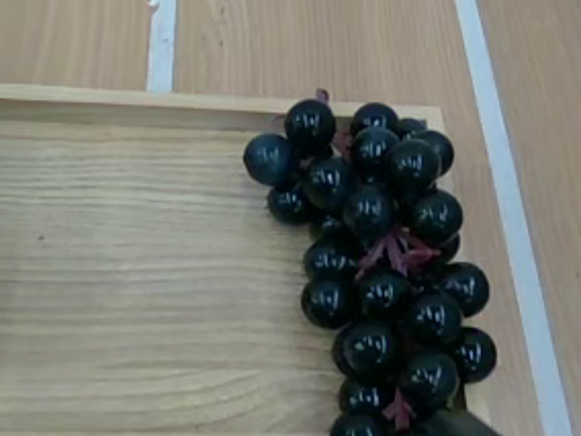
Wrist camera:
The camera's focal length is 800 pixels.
<question>Need depth of the surface at (469, 289) from the camera. In centimeters, please. Just the number.</question>
<answer>29.1</answer>
<question>distance camera the surface at (299, 113)
In centimeters, please. Just the number.</question>
<answer>31.3</answer>
<question>The surface at (269, 424) is how far from the camera, in centimeters? Just the number.</question>
<answer>29.6</answer>
<question>From where this photo was taken, how far away is the surface at (489, 195), in centimeters? Just the number.</question>
<answer>37.1</answer>
<question>Next: the surface at (221, 391) or the surface at (479, 17), which is closer to the camera?</question>
<answer>surface at (221, 391)</answer>
